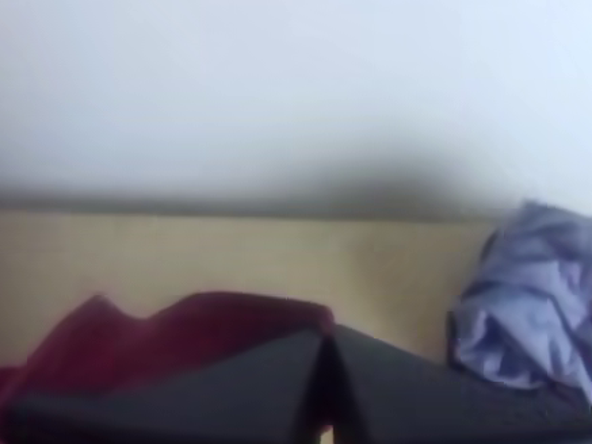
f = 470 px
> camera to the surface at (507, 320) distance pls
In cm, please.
30.0 cm
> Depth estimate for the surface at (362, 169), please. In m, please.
0.615 m
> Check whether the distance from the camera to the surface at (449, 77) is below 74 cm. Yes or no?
Yes
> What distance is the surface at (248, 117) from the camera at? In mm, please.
582 mm
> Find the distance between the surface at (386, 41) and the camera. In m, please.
0.492 m
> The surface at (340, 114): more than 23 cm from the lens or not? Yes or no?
Yes
